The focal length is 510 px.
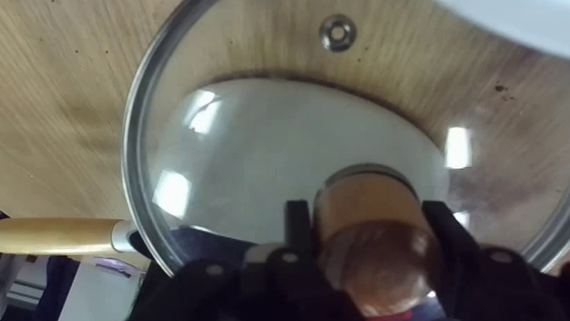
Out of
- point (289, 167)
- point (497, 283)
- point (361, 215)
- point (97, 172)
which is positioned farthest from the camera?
point (97, 172)

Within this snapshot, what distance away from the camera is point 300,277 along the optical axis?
0.371ft

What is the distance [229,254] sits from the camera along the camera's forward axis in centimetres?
22.9

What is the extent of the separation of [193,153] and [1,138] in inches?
11.25

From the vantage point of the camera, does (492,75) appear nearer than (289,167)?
Yes

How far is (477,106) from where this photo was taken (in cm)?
21.4

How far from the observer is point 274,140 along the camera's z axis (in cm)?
22.7

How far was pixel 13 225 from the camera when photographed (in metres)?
0.357

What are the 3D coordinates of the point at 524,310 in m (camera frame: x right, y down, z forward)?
(0.046, 0.029, 0.098)

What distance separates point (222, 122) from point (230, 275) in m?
0.123

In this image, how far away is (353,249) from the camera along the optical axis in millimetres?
144

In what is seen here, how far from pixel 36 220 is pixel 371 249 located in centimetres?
29.4

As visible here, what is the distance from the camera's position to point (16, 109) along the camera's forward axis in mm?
364

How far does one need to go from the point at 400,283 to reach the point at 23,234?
0.996 ft

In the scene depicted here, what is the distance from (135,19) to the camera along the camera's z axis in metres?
0.227

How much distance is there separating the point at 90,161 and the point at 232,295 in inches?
13.99

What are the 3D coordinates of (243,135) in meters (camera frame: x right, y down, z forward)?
(-0.019, -0.011, 0.229)

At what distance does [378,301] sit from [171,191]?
120 millimetres

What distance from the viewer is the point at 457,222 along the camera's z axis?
14.9cm

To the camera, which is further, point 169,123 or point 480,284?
point 169,123

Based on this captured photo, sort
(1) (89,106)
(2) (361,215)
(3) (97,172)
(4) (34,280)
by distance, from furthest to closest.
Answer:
(4) (34,280) → (3) (97,172) → (1) (89,106) → (2) (361,215)

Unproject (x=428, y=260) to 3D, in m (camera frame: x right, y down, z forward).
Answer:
(0.041, 0.028, 0.143)

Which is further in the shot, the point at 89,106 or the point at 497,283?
the point at 89,106
